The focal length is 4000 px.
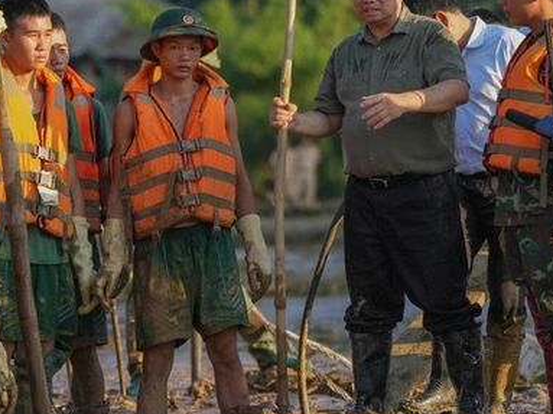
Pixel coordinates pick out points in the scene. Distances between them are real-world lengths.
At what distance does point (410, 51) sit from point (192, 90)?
1.05 m

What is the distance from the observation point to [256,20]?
7690cm

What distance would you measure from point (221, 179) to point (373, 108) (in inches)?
51.3

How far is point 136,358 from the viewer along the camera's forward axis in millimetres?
21483

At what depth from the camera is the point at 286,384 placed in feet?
56.2

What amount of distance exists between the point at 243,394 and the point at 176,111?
51.6 inches

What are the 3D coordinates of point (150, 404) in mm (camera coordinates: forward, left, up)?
(18041, 566, -892)

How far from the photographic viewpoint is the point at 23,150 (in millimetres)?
17501

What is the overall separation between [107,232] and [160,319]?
470mm

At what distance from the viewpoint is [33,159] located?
17.6 m

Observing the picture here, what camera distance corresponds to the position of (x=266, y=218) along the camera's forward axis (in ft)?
229

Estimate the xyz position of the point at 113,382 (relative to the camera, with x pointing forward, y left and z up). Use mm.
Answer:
(24671, 1006, -1086)

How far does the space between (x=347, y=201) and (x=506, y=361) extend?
1.22 m

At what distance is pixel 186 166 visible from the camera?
17.6 m

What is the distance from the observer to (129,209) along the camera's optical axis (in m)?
17.9

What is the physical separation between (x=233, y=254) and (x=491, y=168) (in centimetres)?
145

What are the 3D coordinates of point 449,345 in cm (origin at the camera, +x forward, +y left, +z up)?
(1788, -77, -62)

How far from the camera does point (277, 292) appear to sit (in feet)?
55.2
